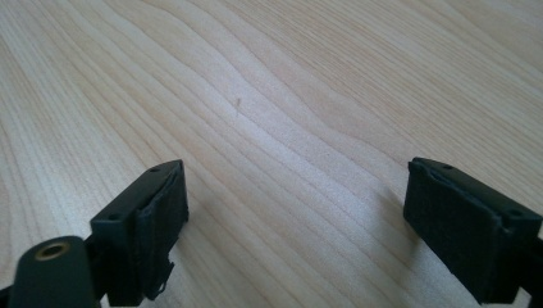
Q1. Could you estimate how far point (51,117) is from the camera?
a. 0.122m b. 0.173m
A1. a

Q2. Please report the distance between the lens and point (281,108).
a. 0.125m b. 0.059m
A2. a

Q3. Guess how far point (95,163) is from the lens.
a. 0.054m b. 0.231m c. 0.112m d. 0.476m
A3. c

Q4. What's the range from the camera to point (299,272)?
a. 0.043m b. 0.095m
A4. b

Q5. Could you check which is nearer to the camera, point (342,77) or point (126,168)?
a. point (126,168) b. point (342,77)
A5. a

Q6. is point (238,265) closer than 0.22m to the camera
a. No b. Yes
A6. b

